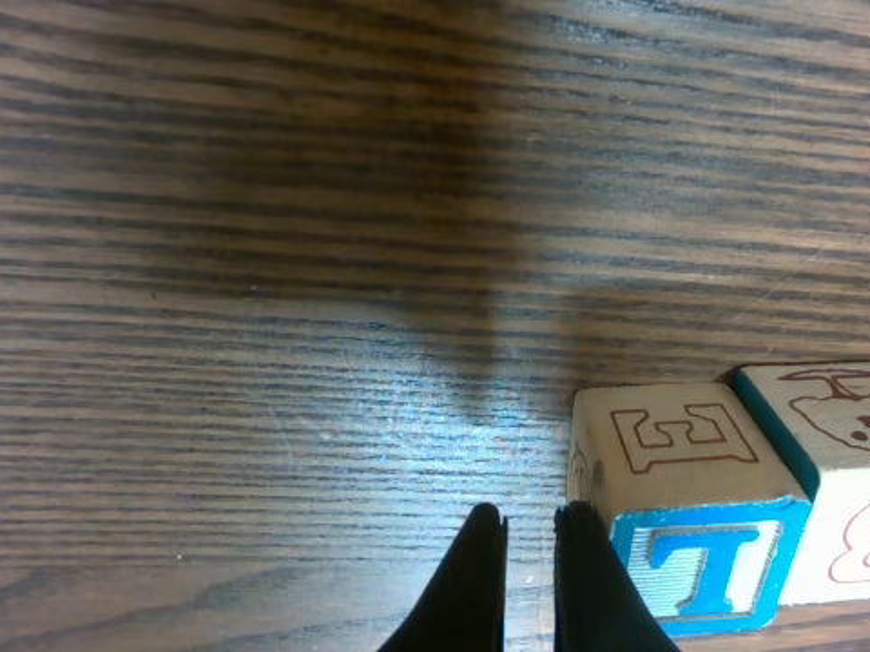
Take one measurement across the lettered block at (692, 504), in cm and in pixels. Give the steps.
Physical span: about 4.5 cm
Opposite edges: (610, 388), (773, 617)
Span in pixels = sqrt((773 - 610)^2 + (617 - 388)^2) = 281 px
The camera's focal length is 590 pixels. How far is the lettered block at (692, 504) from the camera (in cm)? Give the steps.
Depth = focal length * physical span / span in pixels = 590 * 4.5 / 281 = 9.4 cm
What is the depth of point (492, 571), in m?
0.072
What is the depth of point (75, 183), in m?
0.082
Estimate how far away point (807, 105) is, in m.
0.086
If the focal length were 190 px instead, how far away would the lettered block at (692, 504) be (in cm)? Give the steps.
Depth = focal length * physical span / span in pixels = 190 * 4.5 / 281 = 3.0 cm
